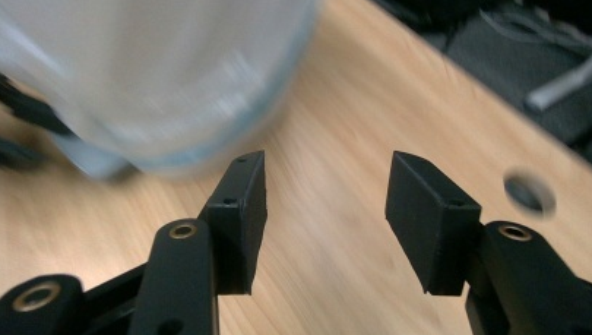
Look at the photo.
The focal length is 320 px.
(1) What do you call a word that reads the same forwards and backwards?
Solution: A palindrome
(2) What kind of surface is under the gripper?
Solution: It is a light surface with a wood-grain look, like a table or desk top.
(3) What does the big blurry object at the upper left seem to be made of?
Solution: It looks like pale, translucent plastic.
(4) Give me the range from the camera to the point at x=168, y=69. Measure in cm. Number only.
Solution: 16.0
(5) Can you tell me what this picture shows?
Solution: A black two-fingered gripper is held open over a light wood-grain surface, with a blurry, pale, translucent-looking object at the upper left and some cables on a dark area at the upper right.
